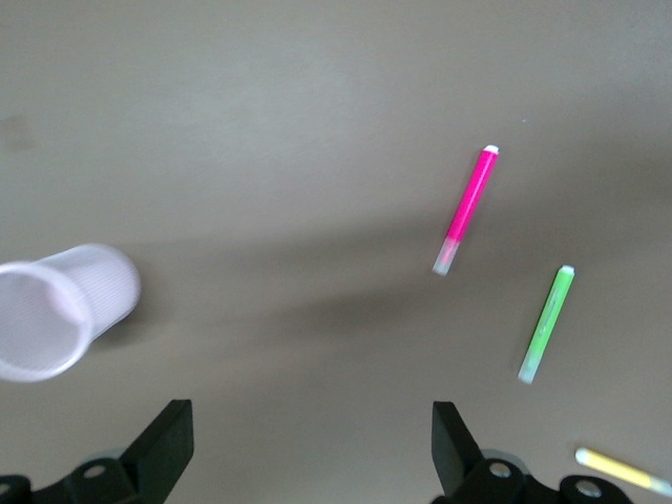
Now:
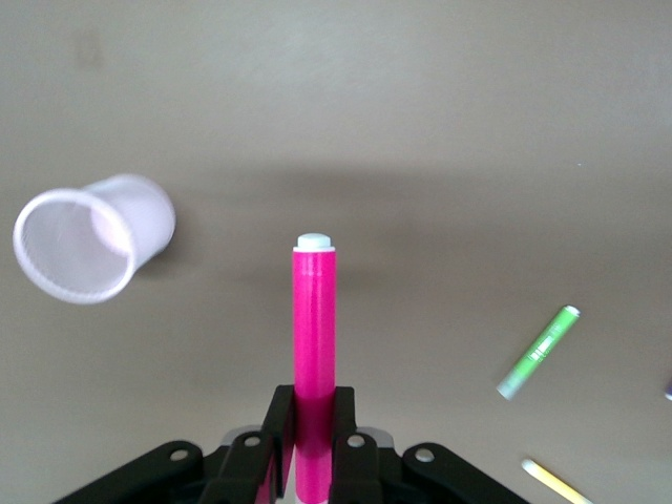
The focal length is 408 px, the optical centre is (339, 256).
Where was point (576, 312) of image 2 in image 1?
[572, 270]
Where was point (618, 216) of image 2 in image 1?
[579, 162]
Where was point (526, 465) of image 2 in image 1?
[581, 456]
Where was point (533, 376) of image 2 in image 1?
[552, 352]
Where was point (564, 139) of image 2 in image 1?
[498, 100]
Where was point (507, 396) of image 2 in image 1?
[530, 380]
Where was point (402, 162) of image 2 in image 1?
[346, 163]
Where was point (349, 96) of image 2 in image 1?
[275, 113]
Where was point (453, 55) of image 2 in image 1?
[364, 49]
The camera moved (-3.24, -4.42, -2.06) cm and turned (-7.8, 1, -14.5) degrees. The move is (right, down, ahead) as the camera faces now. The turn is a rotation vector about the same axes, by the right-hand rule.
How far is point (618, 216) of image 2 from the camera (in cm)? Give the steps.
Same point in image 1: (579, 162)
Lens distortion: small
Corrected for the turn = (579, 162) rotated by (7.8, -1, 14.5) degrees = (600, 168)
Parallax in y = 168 - 216 = -48 px
Pixels from centre = 168 - 256 = -88 px
Depth = (focal length · move down - pixels from centre · move ahead) / parallax = (408 · (-4.42) - (-88) · (-2.06)) / (-48) = (-1803.36 - 181.28) / (-48) = -1984.64 / (-48) = 41.3 cm
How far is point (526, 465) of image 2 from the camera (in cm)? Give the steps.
Same point in image 1: (581, 456)
Lens distortion: small
Corrected for the turn = (581, 456) rotated by (7.8, -1, 14.5) degrees = (510, 438)
Parallax in y = 438 - 465 = -27 px
Pixels from centre = 438 - 256 = 182 px
Depth = (focal length · move down - pixels from centre · move ahead) / parallax = (408 · (-4.42) - 182 · (-2.06)) / (-27) = (-1803.36 - (-374.92)) / (-27) = -1428.44 / (-27) = 52.9 cm
